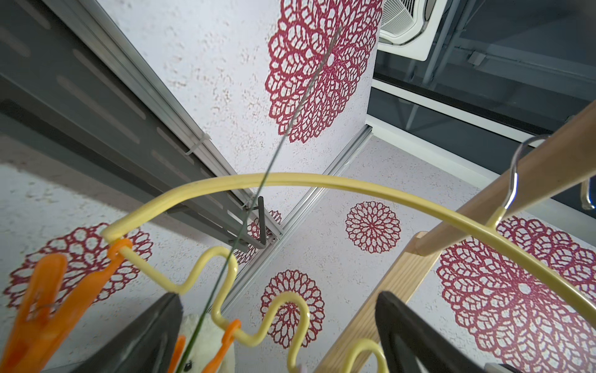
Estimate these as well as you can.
- Camera-to-spot at pixel (x=64, y=56) range? [inches] Use a full sentence.
- Relative to the camera, the spot at pixel (x=64, y=56) sits at a depth of 5.9 inches.
- Report the depth value at the spot at pixel (x=407, y=327). [inches] Use a full sentence.
- The range from the camera to the spot at pixel (x=407, y=327) is 2.9 inches.
- which one closer to camera, the spot at pixel (x=476, y=342) or the spot at pixel (x=77, y=226)? Use a full sentence.
- Depth-wise, of the spot at pixel (x=476, y=342) and the spot at pixel (x=77, y=226), the nearer is the spot at pixel (x=77, y=226).
- How far back from the lens is the spot at pixel (x=437, y=256)? [inches] Use a full sentence.
- The z-distance from the camera to the spot at pixel (x=437, y=256) is 14.2 inches.
- Between the spot at pixel (x=342, y=279) and the spot at pixel (x=53, y=170), which is at greater depth? Use a full sentence.
- Of the spot at pixel (x=342, y=279) and the spot at pixel (x=53, y=170), the one farther from the camera is the spot at pixel (x=342, y=279).
